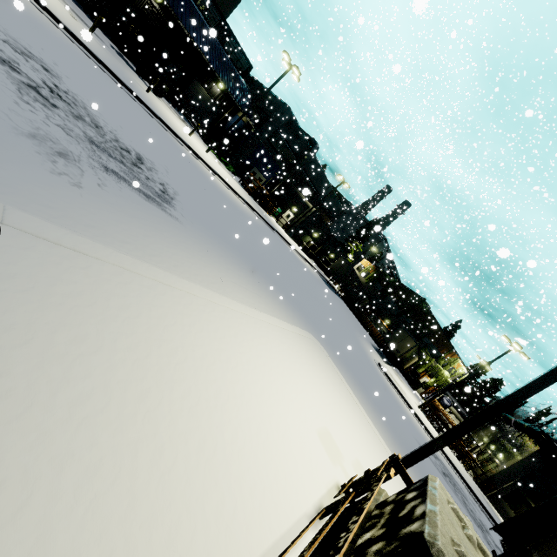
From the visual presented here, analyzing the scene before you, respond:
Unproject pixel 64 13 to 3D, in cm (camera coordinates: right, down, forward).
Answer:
(-1100, -1364, 1434)

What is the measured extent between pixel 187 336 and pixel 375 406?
1188 cm

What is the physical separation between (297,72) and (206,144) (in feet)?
42.1

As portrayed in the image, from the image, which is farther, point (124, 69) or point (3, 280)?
point (124, 69)

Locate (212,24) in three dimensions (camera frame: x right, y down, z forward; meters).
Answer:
(-7.72, -29.80, 32.72)

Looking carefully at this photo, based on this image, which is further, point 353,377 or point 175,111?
point 175,111

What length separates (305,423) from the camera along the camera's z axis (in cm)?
577

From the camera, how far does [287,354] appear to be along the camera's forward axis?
7.60m

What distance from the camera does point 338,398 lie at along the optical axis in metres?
8.62

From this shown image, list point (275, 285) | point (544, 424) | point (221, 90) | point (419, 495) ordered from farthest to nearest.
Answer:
point (221, 90) > point (544, 424) > point (275, 285) > point (419, 495)

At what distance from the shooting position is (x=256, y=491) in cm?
350

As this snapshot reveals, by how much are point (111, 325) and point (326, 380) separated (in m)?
7.10

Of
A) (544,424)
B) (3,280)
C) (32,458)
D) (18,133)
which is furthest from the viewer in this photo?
(544,424)

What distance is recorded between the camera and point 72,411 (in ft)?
7.93

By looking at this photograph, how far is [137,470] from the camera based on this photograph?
252cm

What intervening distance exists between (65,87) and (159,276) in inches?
306

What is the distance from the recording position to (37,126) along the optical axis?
5.58m

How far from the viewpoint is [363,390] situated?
13.5 meters

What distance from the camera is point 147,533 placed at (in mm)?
2275

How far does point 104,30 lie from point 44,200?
2954 centimetres

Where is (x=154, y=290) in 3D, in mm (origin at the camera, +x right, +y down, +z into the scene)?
(-2049, 194, 4602)

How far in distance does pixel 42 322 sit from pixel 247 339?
3.93m

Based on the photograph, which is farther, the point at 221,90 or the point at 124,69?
the point at 221,90
